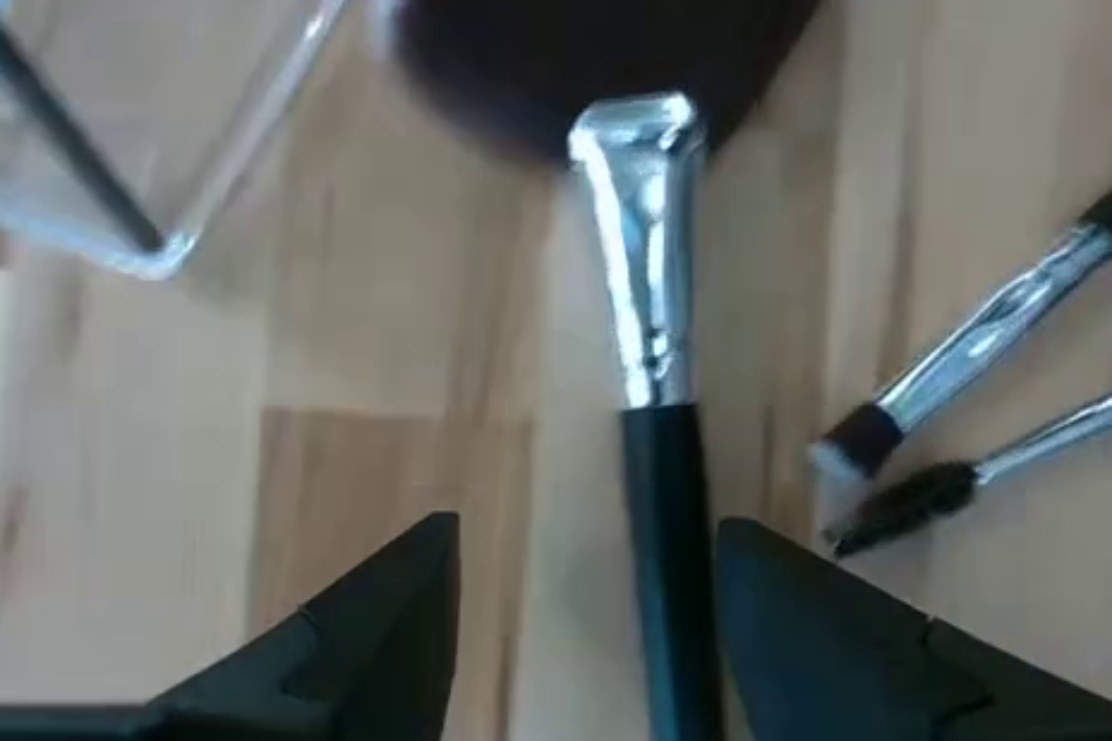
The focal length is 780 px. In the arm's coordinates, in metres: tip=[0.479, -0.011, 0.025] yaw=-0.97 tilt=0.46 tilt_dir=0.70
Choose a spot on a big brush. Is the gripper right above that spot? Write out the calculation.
Big brush: pixel (653, 464)
Where the gripper would land: (601, 552)
Error right in the image ≈ 0.008 m
Error up in the image ≈ 0.014 m
Image right, in the arm's axes = (cos(yaw), sin(yaw)) = (cos(-0.97), sin(-0.97)) = (0.565, -0.825)
Image up, in the arm's axes = (-sin(yaw), cos(yaw)) = (0.825, 0.565)
Move = error right × image right + error up × image up = 0.008 × (0.565, -0.825) + 0.014 × (0.825, 0.565) = (0.016, 0.001) m
New position = tip + move = (0.479, -0.011) + (0.016, 0.001) = (0.495, -0.010) m
Length of the move = √(0.016² + 0.001²) = 0.016 m
Lined up (within 0.02 m)? 0.016 < 0.02, so yes
